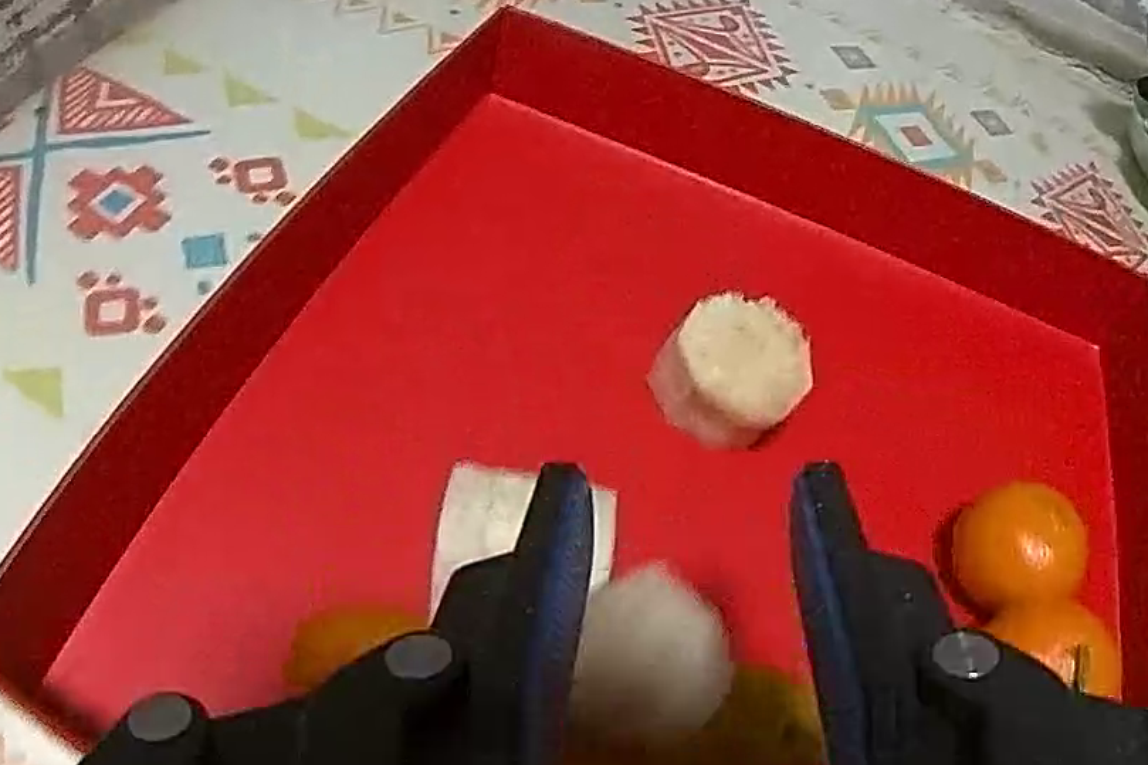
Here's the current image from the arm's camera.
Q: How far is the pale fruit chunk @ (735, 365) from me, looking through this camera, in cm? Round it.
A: 20cm
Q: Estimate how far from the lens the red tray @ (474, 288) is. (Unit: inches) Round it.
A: 9in
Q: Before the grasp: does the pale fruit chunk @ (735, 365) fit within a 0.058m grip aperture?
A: Yes
